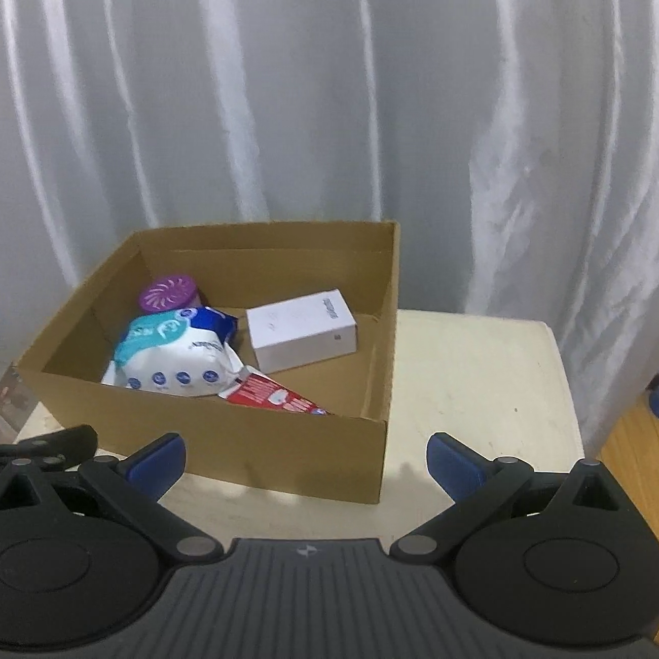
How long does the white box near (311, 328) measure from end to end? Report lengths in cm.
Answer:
It's about 10 cm long.
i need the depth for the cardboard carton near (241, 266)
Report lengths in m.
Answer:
0.39 m, roughly.
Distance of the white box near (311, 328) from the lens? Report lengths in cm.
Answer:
Estimated at 34 cm.
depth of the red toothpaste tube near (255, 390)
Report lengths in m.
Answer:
It's about 0.33 m away.
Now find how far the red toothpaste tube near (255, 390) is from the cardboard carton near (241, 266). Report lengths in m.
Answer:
Just about 0.14 m.
